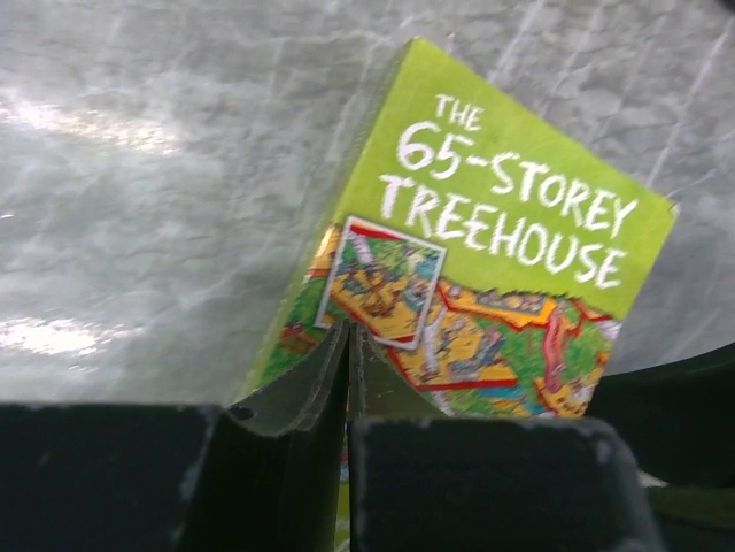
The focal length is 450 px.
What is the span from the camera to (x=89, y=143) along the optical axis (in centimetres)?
14.0

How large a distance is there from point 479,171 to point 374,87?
5.2 centimetres

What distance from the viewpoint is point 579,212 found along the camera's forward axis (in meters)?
0.177

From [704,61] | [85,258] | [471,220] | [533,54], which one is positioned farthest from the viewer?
[704,61]

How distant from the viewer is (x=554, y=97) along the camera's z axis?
203 mm

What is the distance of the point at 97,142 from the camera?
0.141 m

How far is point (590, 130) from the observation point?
8.39 inches

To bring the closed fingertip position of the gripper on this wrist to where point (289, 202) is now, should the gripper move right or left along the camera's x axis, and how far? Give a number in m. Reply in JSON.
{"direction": "left", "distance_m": 0.022}

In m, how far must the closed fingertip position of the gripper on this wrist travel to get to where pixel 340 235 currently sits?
0.032

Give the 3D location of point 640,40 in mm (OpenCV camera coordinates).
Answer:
(135, -117, 219)

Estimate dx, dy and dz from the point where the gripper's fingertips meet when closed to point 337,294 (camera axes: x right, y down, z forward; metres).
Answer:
(-0.004, -0.012, 0.002)

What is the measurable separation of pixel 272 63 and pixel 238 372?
0.111m

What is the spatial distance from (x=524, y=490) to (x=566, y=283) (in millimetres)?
164

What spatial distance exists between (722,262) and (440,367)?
208 mm

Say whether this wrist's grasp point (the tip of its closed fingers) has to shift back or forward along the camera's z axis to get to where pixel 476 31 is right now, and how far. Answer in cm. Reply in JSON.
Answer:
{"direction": "forward", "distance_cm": 3.6}

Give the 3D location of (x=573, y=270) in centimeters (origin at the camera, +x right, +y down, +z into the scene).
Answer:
(8.3, -0.3, 17.9)

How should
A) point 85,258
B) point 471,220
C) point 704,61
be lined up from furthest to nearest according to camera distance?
point 704,61 → point 471,220 → point 85,258

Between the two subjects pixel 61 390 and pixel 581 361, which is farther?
pixel 581 361

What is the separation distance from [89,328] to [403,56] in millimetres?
139

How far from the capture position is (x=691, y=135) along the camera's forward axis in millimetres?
239

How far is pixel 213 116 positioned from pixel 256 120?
1.5 centimetres

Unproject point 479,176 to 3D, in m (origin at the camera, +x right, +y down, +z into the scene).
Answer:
(0.041, -0.037, 0.163)

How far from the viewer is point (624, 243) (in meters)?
0.184

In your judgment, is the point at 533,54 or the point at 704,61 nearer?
the point at 533,54

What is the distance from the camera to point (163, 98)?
14.6cm

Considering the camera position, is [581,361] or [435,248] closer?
[435,248]

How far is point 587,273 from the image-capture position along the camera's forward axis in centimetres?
18.1
